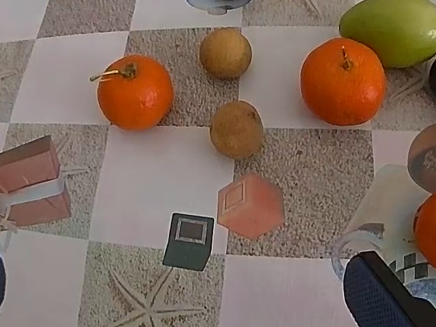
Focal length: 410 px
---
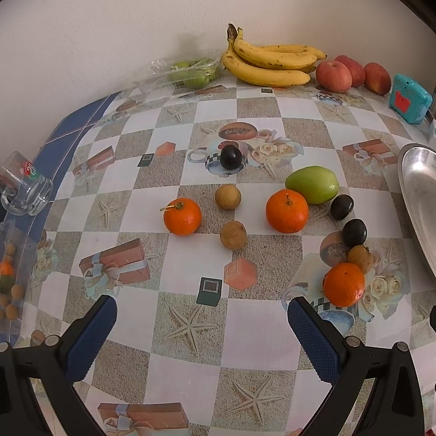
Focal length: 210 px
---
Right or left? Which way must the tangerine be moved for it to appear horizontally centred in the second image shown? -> left
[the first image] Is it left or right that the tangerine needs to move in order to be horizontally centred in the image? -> left
